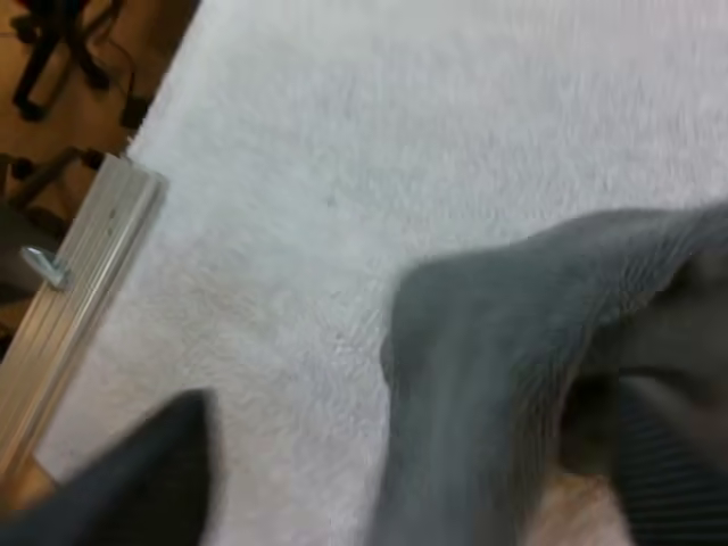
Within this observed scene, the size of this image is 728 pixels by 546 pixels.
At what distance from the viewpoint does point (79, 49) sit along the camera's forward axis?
2245 mm

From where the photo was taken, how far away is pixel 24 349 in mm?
603

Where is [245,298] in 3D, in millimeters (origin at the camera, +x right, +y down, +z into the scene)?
(-92, 11, 498)

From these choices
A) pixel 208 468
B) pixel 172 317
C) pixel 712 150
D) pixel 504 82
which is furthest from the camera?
pixel 172 317

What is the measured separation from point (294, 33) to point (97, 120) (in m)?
1.856

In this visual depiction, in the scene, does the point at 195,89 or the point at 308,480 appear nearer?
the point at 308,480

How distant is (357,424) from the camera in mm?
420

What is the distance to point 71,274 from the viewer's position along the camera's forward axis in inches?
23.60

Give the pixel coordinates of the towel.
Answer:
[513, 340]

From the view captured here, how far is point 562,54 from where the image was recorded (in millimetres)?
414

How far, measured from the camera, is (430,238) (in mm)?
428

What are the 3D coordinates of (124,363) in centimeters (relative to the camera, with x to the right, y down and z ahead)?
(-19.5, 6.3, 54.8)

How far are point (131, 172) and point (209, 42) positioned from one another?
132 mm

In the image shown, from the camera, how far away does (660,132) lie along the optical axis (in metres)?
0.370

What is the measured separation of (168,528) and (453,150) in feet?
1.217

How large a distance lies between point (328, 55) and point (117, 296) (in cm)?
26.0

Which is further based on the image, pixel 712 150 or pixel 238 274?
pixel 238 274

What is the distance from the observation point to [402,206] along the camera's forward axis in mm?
447
